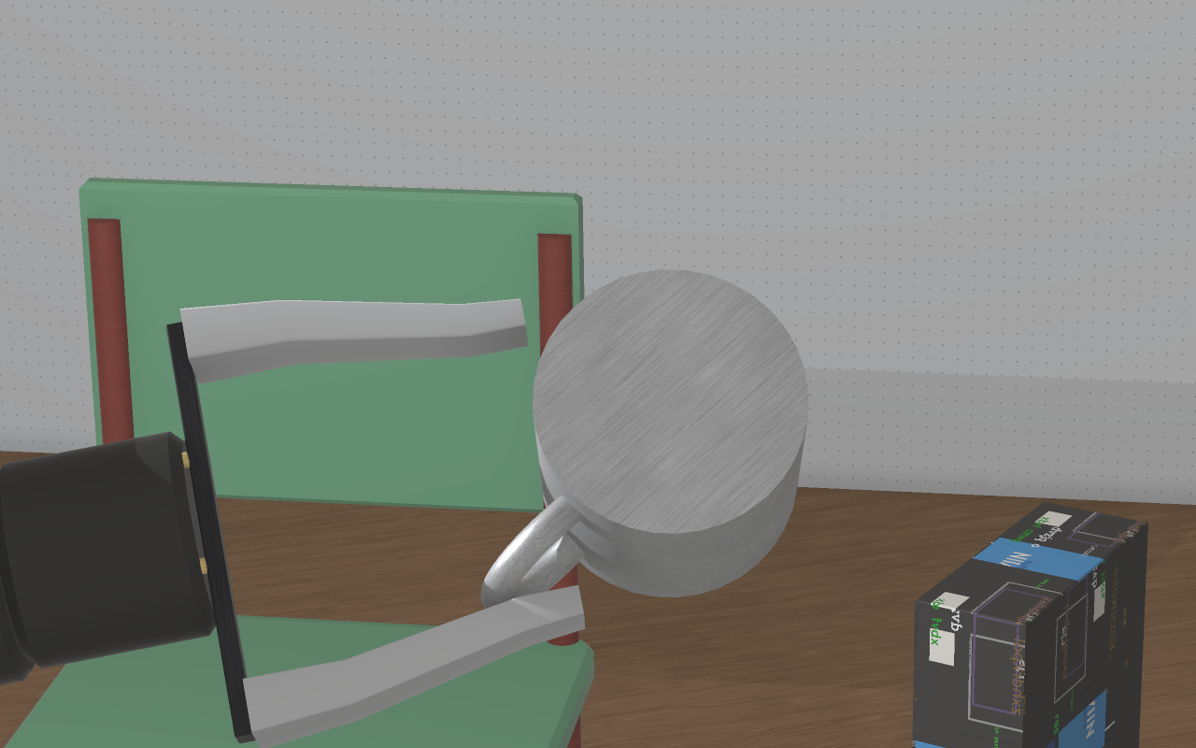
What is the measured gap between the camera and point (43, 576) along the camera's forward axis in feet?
3.335

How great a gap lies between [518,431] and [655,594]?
173.8 cm

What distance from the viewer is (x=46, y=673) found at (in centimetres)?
392.8

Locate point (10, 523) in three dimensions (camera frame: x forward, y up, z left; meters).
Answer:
(1.019, -0.045, 0.177)

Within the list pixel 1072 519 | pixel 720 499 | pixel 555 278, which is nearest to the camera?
pixel 720 499

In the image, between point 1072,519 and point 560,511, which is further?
point 1072,519

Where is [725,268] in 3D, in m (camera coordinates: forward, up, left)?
(4.361, 0.135, -0.164)

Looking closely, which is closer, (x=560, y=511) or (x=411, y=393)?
(x=560, y=511)

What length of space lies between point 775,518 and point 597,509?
0.069 meters

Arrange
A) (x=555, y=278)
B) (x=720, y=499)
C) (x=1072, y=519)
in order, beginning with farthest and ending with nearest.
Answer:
(x=555, y=278) > (x=1072, y=519) > (x=720, y=499)

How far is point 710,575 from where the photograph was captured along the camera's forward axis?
1.064 meters

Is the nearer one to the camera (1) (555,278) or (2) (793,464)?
(2) (793,464)

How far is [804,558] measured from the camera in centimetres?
421.7

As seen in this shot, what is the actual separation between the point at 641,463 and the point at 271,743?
145 millimetres

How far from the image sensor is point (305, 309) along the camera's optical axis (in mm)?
1059

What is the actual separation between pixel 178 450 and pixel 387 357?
0.255 feet

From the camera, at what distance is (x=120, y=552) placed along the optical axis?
3.338ft

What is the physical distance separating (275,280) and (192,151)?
165.6 centimetres

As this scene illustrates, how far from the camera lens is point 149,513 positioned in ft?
3.344

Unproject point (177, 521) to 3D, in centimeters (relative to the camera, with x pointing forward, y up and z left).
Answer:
(101.9, -4.4, 12.7)

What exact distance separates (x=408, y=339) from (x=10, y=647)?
0.155 metres

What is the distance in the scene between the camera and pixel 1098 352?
4318 mm

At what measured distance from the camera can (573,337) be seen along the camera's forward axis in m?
1.026
